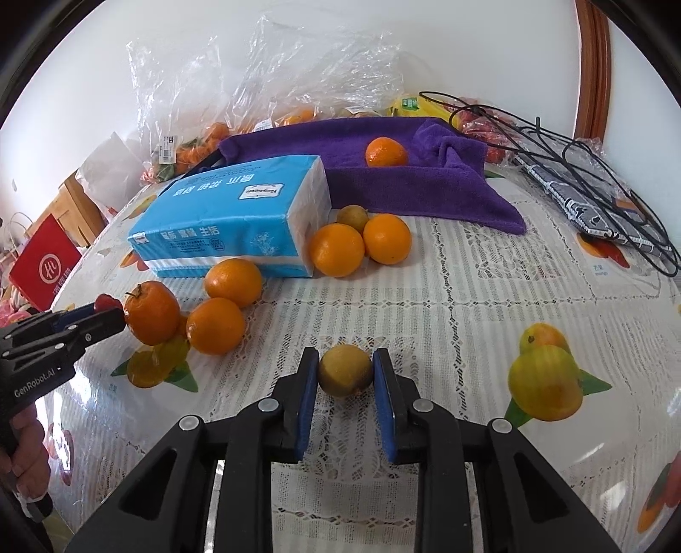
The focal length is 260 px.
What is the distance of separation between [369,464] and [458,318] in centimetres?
9.4

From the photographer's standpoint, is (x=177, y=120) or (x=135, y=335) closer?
(x=135, y=335)

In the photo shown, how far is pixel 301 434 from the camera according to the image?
0.218ft

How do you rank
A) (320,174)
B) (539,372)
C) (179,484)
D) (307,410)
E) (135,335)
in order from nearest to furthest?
(179,484) → (307,410) → (539,372) → (135,335) → (320,174)

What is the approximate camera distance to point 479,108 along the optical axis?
0.286 meters

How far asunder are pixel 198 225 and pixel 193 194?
4.1cm

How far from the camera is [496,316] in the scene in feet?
0.457

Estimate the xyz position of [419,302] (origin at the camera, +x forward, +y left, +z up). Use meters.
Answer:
(0.154, -0.045, -0.008)

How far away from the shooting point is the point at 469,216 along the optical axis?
0.643 feet

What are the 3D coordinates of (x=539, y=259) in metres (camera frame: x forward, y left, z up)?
(0.163, -0.151, 0.023)

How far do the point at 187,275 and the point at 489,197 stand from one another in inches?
10.22

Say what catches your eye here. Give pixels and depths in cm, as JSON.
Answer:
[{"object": "purple towel", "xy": [426, 187], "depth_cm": 19.4}, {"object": "small yellowish-brown fruit", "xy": [345, 370], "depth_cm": 10.3}, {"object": "blue tissue pack", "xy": [230, 218], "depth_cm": 14.0}]

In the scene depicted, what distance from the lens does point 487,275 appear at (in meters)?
0.161

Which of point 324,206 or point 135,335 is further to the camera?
point 324,206

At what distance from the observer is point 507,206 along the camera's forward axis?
18.7 cm

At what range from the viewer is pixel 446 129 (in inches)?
9.89

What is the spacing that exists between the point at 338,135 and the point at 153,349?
0.365 m

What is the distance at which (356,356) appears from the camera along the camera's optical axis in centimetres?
10.7
